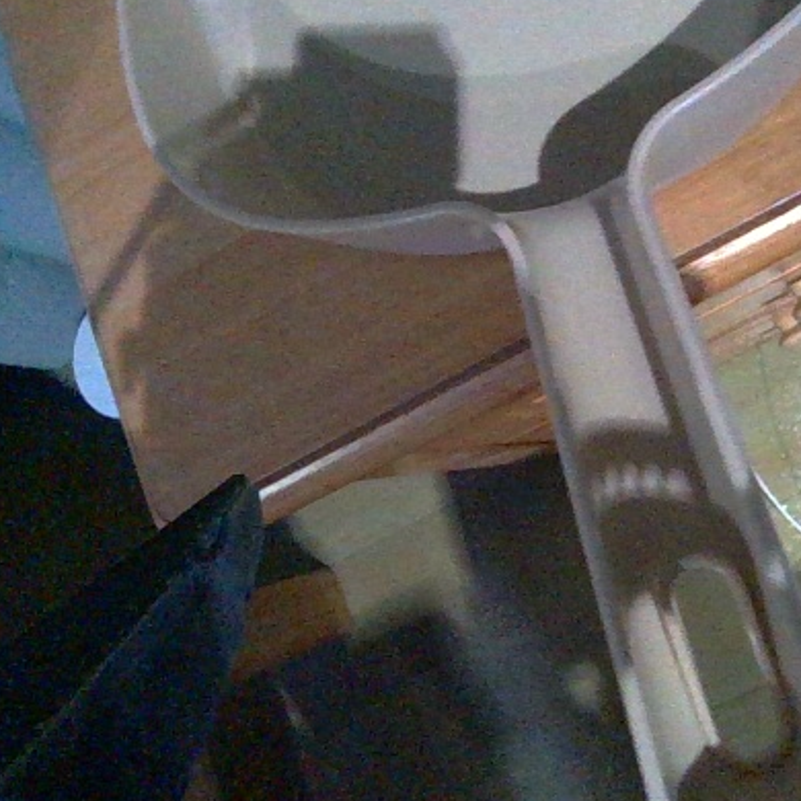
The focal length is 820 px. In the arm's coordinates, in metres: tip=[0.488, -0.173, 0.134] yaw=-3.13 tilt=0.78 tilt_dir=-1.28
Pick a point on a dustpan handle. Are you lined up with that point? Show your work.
Dustpan handle: at (666, 493)
Spot straight below the gripper: (622, 515)
Gap right in the image ≈ 0.008 m
Gap up in the image ≈ 0.004 m
Image right, in the arm's axes = (cos(yaw), sin(yaw)) = (cos(-3.13), sin(-3.13)) = (-1.000, -0.012)
Image up, in the arm's axes = (-sin(yaw), cos(yaw)) = (0.012, -1.000)
Move = gap right × image right + gap up × image up = 0.008 × (-1.000, -0.012) + 0.004 × (0.012, -1.000) = (-0.008, -0.004) m
Goal = tip + move = (0.488, -0.173) + (-0.008, -0.004) = (0.480, -0.177) m
Distance to move = √((-0.008)² + (-0.004)²) = 0.009 m
Lined up (within 0.02 m)? 0.009 < 0.02, so yes
